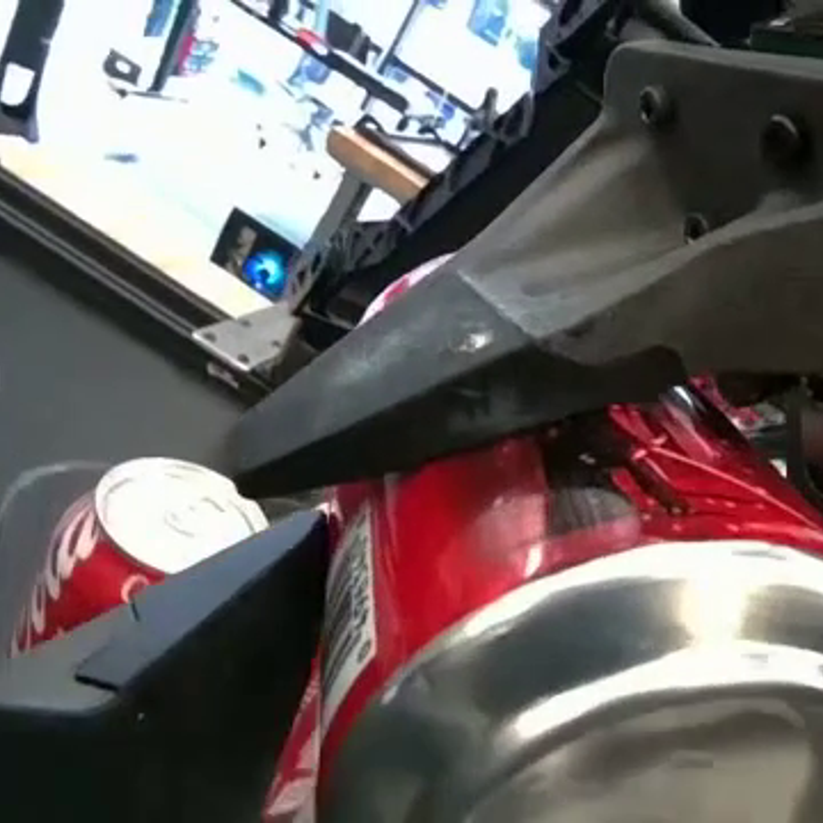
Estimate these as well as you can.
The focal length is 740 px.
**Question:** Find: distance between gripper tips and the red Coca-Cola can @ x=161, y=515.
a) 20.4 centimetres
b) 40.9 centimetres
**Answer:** a

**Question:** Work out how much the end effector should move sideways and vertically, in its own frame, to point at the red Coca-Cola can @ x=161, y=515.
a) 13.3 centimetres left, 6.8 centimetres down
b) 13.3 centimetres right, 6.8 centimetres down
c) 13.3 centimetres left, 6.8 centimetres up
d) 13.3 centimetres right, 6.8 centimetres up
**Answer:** a

